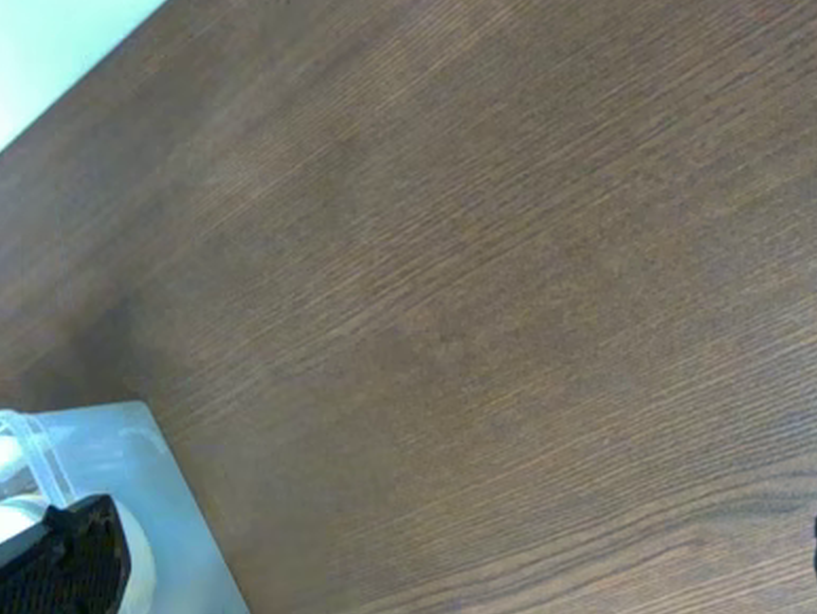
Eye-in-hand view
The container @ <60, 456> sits 0.347m from the gripper's fingertips.
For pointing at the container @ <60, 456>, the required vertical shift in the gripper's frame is down.
